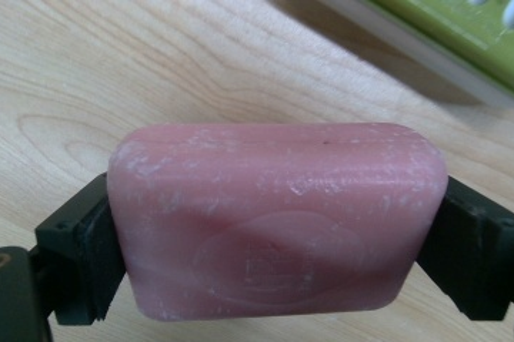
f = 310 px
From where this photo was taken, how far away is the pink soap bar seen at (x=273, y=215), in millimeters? Approximately 64 mm.
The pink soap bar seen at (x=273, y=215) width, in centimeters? I'd estimate 5 cm.
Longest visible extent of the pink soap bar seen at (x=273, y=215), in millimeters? close to 70 mm
